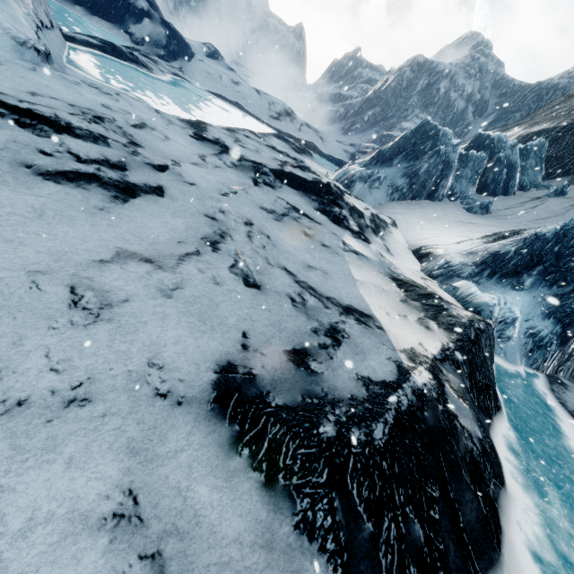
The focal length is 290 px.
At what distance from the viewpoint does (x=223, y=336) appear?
15.9 ft

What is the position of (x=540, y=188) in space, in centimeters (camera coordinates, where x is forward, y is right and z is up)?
(2627, 2319, 899)

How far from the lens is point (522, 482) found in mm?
6504

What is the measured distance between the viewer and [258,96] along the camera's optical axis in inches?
1585

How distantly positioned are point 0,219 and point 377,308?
8.36 meters

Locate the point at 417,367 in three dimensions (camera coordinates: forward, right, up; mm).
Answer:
(6012, 2733, -1681)

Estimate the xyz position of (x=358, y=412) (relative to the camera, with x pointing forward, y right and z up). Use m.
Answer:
(4.34, 1.08, -1.89)

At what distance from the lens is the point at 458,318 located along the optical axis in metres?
8.95

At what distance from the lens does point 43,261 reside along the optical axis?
4.42 m

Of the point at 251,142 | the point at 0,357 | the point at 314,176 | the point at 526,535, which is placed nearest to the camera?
the point at 0,357

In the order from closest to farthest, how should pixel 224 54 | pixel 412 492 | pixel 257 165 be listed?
pixel 412 492 → pixel 257 165 → pixel 224 54

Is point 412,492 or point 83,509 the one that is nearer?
point 83,509

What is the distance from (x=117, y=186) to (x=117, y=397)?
216 inches

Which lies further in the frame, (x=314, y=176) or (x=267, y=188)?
(x=314, y=176)

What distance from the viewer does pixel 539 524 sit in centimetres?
577

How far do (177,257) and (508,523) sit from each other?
7988 millimetres

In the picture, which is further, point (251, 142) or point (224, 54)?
point (224, 54)

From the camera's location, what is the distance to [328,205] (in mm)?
13500

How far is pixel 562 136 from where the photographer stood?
28.1m

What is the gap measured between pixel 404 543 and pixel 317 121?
74.7 metres

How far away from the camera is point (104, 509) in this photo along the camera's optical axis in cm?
271

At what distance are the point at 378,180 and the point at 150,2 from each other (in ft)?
125

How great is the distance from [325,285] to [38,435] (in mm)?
6538
